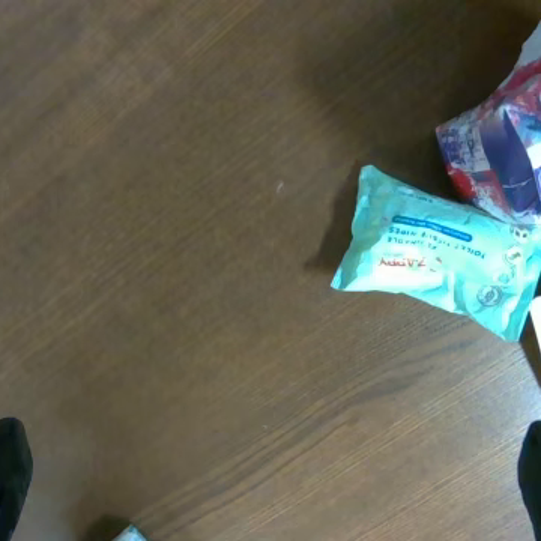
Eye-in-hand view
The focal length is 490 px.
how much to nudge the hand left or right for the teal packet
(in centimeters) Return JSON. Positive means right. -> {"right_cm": 10.2}
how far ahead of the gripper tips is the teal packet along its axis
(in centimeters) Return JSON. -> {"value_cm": 20.9}
